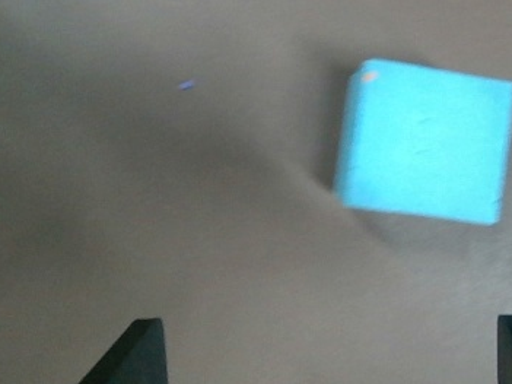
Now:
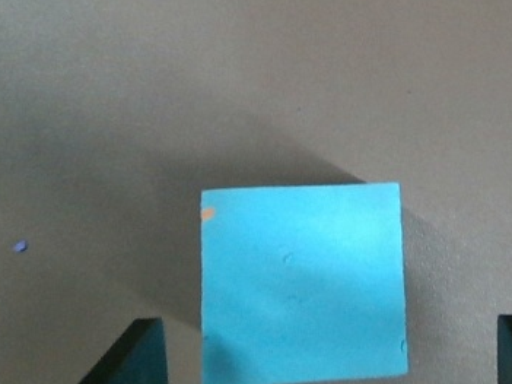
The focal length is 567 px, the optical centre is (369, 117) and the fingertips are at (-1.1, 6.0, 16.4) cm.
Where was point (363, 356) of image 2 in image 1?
[465, 205]
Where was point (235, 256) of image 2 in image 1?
[385, 112]
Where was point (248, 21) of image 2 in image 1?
out of view
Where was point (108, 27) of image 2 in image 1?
out of view
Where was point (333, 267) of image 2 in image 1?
[454, 136]
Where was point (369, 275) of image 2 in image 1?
[479, 147]
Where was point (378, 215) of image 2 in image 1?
[494, 104]
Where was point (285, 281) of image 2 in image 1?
[417, 138]
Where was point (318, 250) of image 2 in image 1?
[446, 121]
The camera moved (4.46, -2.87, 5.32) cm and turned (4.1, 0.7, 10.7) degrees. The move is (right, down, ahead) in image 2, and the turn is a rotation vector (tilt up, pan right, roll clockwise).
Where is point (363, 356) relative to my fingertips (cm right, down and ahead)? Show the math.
In image 1: (465, 205)
Lens distortion: small
With the camera's turn undone = (465, 205) rotated by (-4.1, -0.7, -10.7) degrees = (478, 228)
Shift in y = 228 - 356 = -128 px
Pixels from centre = 228 - 117 = 111 px
Depth = (focal length × move down - pixels from centre × move ahead) / shift = (567 × (-2.87) - 111 × 5.32) / (-128) = (-1627.29 - 590.52) / (-128) = -2217.81 / (-128) = 17.3 cm
Right of the camera = (x - centre x) × depth / focal length = (363 - 369) × 17.3 / 567 = -0.2 cm
Down from the camera = (y - centre y) × depth / focal length = (356 - 117) × 17.3 / 567 = 7.3 cm
Offset = (right, down, depth) - fingertips = (-0.2, 7.3, 17.3) - (-1.1, 6.0, 16.4) = (0.9, 1.3, 0.9) cm
Would closing now pinch that exact spot? maybe
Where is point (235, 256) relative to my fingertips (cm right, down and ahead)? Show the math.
In image 1: (385, 112)
Lens distortion: small
With the camera's turn undone = (385, 112) rotated by (-4.1, -0.7, -10.7) degrees = (381, 150)
Shift in x = 381 - 235 = 146 px
Pixels from centre = 381 - 369 = 12 px
Depth = (focal length × move right - pixels from centre × move ahead) / shift = (567 × 4.46 - 12 × 5.32) / 146 = (2528.82 - 63.84) / 146 = 2464.98 / 146 = 16.9 cm
Right of the camera = (x - centre x) × depth / focal length = (235 - 369) × 16.9 / 567 = -4.0 cm
Down from the camera = (y - centre y) × depth / focal length = (256 - 117) × 16.9 / 567 = 4.1 cm
Offset = (right, down, depth) - fingertips = (-4.0, 4.1, 16.9) - (-1.1, 6.0, 16.4) = (-2.9, -1.9, 0.5) cm
Would closing now pinch that exact spot? maybe
